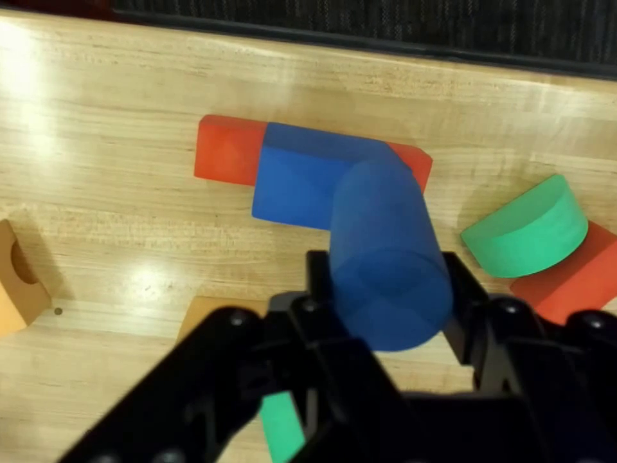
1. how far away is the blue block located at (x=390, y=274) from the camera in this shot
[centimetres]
about 14.0 centimetres
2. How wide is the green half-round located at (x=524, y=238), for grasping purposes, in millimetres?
about 52 millimetres
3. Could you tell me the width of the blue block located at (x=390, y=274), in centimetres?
about 3.4 centimetres
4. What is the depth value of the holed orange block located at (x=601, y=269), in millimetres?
about 321 millimetres
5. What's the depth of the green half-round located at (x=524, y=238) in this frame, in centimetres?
about 31.3 centimetres
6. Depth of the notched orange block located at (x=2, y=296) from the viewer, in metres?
about 0.333 metres
